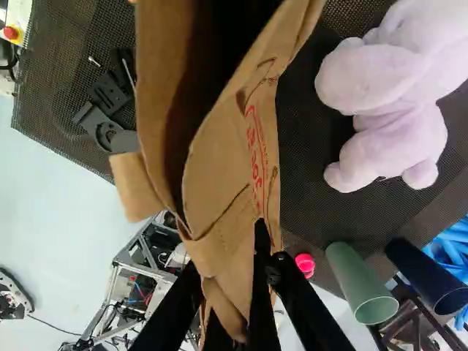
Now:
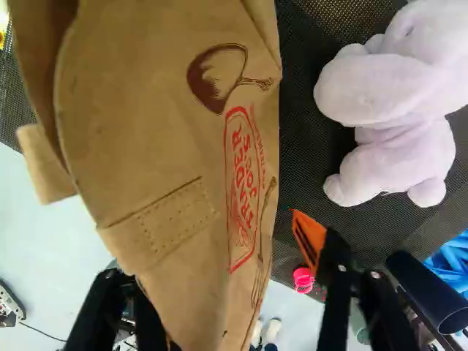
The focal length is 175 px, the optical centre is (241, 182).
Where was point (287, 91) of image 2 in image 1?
[289, 82]
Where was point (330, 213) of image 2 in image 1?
[331, 200]
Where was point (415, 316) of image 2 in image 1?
[415, 308]
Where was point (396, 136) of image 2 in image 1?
[391, 122]
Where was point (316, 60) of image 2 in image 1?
[316, 53]
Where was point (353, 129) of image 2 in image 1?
[351, 117]
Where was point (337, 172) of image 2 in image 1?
[336, 160]
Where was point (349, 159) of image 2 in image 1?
[347, 147]
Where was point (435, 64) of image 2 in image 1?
[423, 53]
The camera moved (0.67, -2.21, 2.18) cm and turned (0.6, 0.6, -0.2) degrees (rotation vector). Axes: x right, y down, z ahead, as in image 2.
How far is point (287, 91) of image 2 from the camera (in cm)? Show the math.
Match in image 1: (289, 82)
Lens distortion: small
With the camera's turn undone = (289, 82) rotated by (-0.6, -0.6, 0.2) degrees = (287, 85)
Shift in y = 85 - 91 = -6 px, too small to triangulate
Depth ~ 32.8 cm
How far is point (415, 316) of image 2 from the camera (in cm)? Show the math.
Match in image 1: (415, 308)
Lens distortion: too large to triangulate
Depth ~ 83.2 cm
